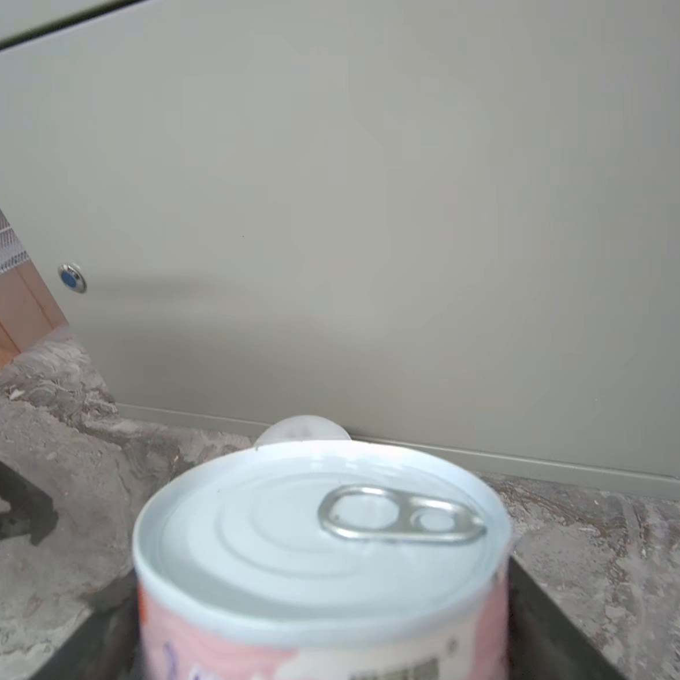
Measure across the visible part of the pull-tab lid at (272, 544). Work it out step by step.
True size: about 7.0 cm
Opposite edges: (133, 548), (508, 538)
Apparent size = sqrt((508 - 133)^2 + (548 - 538)^2) = 375 px
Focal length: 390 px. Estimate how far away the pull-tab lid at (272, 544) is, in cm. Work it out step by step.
Distance = focal length * true size / apparent size = 390 * 7.0 / 375 = 7.3 cm
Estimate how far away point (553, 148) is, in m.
0.186
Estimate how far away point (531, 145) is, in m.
0.188
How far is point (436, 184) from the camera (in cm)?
21.2
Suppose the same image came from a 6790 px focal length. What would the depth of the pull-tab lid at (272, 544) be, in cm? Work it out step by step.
Distance = focal length * true size / apparent size = 6790 * 7.0 / 375 = 126.7 cm
